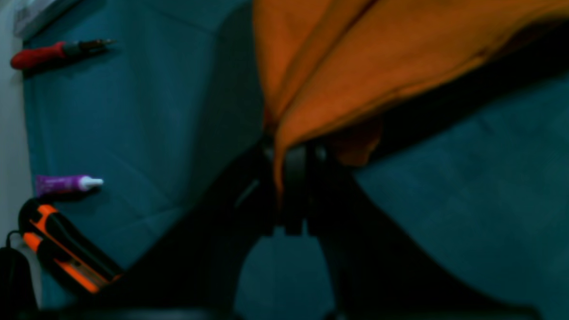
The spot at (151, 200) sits 0.228 metres from the camera.
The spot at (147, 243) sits 0.225 metres from the camera.
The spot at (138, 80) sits 0.246 metres from the camera.
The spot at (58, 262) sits 0.227 metres from the camera.
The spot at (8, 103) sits 0.302 metres from the camera.
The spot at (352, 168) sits 0.179 metres from the camera.
